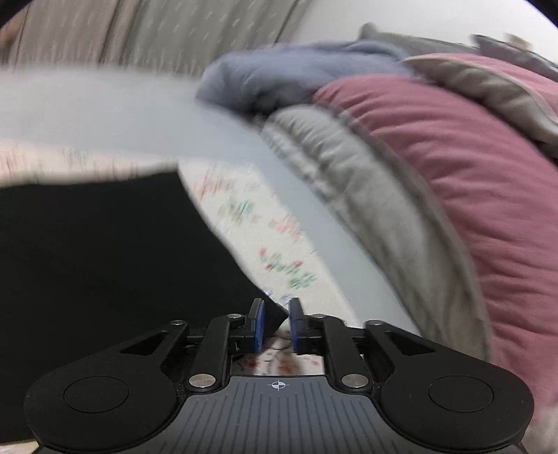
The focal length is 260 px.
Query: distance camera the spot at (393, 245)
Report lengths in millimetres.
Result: About 256 mm
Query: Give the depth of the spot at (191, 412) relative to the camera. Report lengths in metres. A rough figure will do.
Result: About 0.04 m
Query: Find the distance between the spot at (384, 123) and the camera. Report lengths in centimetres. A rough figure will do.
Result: About 27 cm
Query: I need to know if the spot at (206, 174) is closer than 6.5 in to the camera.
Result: No
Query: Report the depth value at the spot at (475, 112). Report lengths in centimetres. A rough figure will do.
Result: About 19 cm
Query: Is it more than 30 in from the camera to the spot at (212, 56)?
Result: Yes
